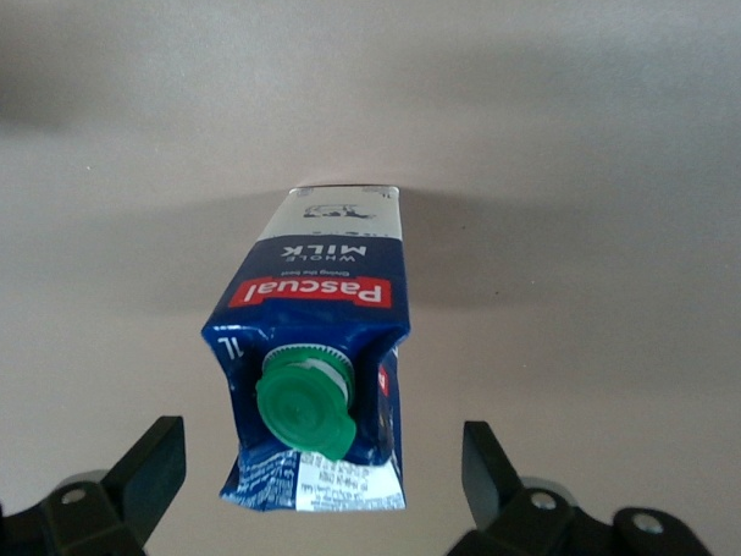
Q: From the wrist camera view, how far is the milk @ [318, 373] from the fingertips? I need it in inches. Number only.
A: 1.5
